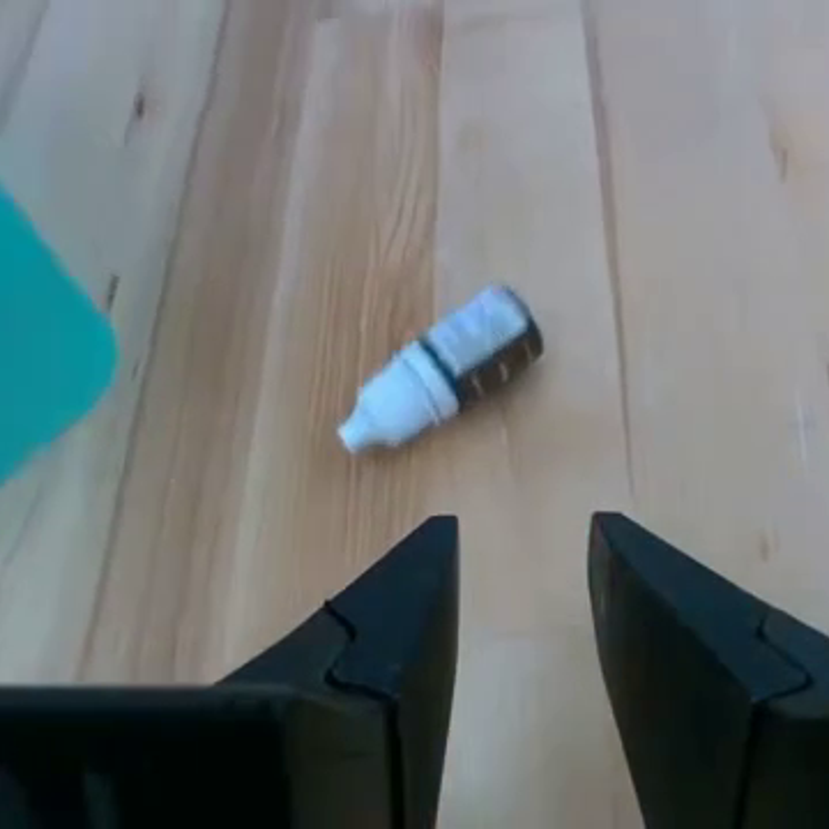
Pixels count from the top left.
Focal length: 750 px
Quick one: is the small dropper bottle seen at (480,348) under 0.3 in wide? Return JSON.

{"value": false}

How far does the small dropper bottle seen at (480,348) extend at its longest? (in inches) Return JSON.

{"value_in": 1.9}

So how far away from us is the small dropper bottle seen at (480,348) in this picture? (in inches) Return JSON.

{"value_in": 6.2}

